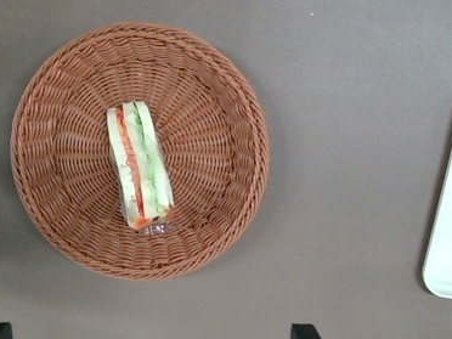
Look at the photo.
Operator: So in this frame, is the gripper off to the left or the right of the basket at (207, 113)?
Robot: left
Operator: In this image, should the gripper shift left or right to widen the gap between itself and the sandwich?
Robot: right
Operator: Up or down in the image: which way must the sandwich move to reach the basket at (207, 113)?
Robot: up
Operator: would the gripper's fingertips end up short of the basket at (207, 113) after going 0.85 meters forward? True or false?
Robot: false
